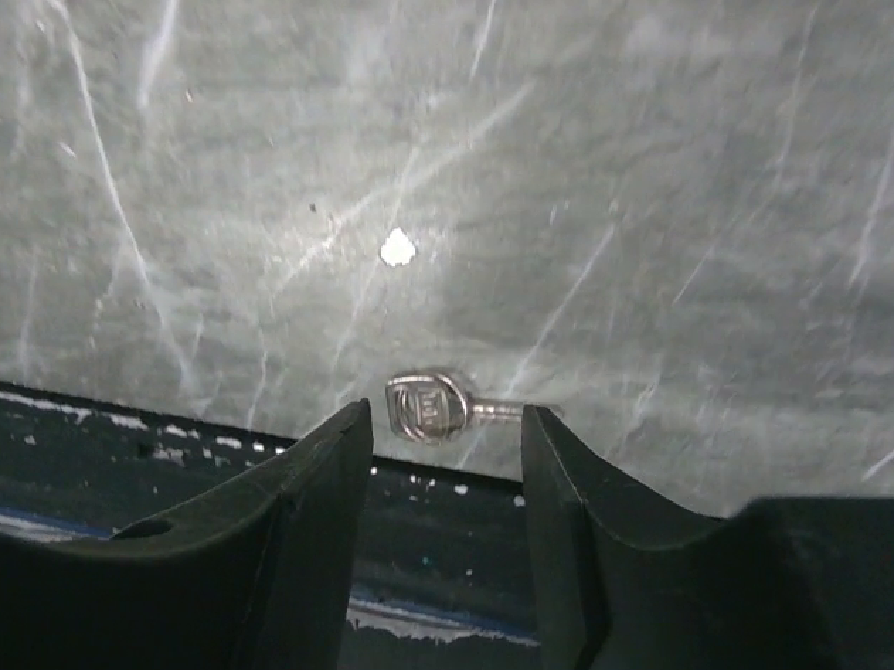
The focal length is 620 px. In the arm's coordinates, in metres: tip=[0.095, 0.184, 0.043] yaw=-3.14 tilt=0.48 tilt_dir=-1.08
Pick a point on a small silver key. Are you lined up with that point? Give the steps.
Small silver key: at (432, 407)
Going straight down, the gripper lands at: (480, 351)
Error right in the picture ≈ -0.015 m
Error up in the picture ≈ -0.020 m
Picture right, in the arm's axes = (cos(yaw), sin(yaw)) = (cos(-3.14), sin(-3.14)) = (-1.000, -0.002)
Picture up, in the arm's axes = (-sin(yaw), cos(yaw)) = (0.002, -1.000)
Move = error right · picture right + error up · picture up = -0.015 · (-1.000, -0.002) + (-0.020) · (0.002, -1.000) = (0.015, 0.020) m
Target = tip + move = (0.095, 0.184) + (0.015, 0.020) = (0.110, 0.204) m
Distance to move = √(0.015² + 0.020²) = 0.025 m
Lined up (within 0.02 m)? 0.025 ≥ 0.02, so no
